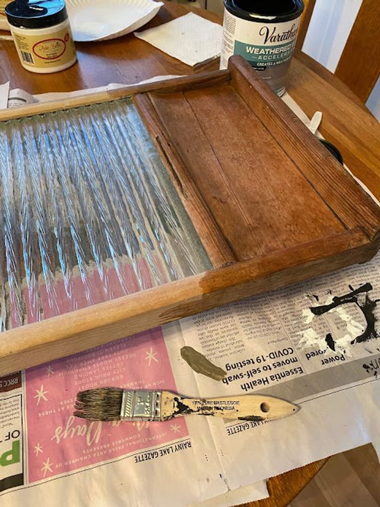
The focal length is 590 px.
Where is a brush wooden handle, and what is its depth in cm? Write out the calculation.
Position in the image: (227, 407)
Edge pixels: (161, 405), (299, 409)
Span in pixels = √((299 - 161)² + (409 - 405)²) = 138 px
Physical span ≈ 12.8 cm
Depth = focal length × physical span / span in pixels = 590 × 12.8 / 138 = 54.7 cm
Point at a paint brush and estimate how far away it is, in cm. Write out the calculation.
Position in the image: (175, 406)
Edge pixels: (76, 404), (298, 408)
Span in pixels = √((298 - 76)² + (408 - 404)²) = 222 px
Physical span ≈ 20.7 cm
Depth = focal length × physical span / span in pixels = 590 × 20.7 / 222 = 55.0 cm
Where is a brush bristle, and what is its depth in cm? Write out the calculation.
Position in the image: (99, 404)
Edge pixels: (75, 407), (121, 401)
Span in pixels = √((121 - 75)² + (407 - 401)²) = 46 px
Physical span ≈ 4.4 cm
Depth = focal length × physical span / span in pixels = 590 × 4.4 / 46 = 56.4 cm
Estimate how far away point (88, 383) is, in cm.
56.9
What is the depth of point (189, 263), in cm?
56.2
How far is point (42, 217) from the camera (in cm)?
61.2
